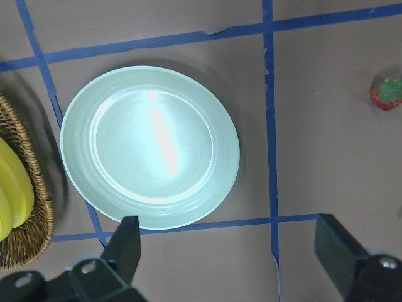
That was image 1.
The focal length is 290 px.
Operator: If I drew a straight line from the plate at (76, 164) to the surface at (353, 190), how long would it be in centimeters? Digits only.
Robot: 33.6
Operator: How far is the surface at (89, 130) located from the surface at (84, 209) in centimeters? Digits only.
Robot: 12.0
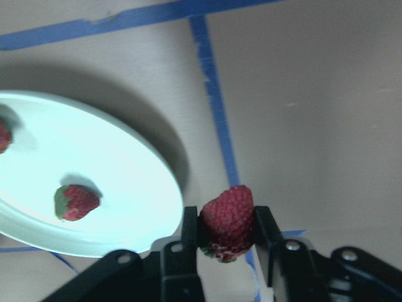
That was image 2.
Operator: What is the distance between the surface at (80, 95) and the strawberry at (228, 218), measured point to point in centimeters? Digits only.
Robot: 13.4
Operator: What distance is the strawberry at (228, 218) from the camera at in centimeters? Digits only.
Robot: 13.1
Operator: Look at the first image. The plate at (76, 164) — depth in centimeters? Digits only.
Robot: 33.7
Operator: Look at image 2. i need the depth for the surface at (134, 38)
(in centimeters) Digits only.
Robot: 17.0
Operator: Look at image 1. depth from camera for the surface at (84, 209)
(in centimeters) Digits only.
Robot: 38.8
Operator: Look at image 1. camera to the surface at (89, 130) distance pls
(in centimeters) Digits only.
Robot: 32.9
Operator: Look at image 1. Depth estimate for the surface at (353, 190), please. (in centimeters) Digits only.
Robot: 36.6
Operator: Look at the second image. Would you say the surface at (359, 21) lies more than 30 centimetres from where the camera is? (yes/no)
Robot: No.
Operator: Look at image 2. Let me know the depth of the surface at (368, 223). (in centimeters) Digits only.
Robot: 29.0
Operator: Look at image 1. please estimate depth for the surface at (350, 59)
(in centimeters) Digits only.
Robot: 30.0
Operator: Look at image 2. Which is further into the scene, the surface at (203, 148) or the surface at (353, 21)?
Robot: surface at (203, 148)
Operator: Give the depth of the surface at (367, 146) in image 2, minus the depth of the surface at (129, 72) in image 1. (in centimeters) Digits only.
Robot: -6.9
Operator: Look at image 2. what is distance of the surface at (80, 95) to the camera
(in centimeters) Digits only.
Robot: 19.8
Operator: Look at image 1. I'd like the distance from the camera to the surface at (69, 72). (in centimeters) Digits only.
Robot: 31.2
